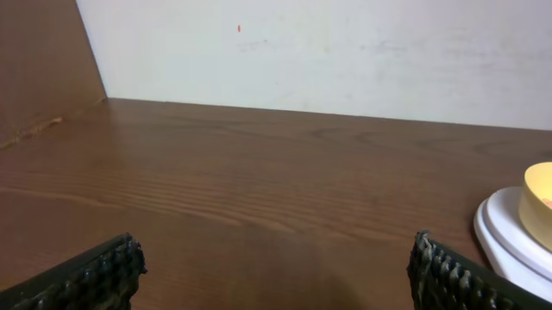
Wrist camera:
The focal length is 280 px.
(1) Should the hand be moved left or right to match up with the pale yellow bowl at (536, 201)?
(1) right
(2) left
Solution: 1
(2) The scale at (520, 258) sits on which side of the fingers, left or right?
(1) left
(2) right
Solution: 2
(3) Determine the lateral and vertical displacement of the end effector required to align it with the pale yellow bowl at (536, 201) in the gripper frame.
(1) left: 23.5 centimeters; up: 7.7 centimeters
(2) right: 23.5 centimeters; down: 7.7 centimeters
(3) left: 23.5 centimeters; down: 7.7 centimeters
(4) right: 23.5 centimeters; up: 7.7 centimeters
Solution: 2
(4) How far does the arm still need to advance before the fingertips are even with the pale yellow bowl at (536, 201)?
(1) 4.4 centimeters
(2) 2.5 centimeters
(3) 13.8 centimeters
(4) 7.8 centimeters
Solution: 3
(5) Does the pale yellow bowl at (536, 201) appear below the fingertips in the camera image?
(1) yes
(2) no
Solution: 2
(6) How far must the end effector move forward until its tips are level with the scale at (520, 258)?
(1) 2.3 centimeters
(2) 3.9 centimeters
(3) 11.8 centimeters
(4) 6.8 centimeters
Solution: 3
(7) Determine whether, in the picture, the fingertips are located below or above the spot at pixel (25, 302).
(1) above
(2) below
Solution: 1
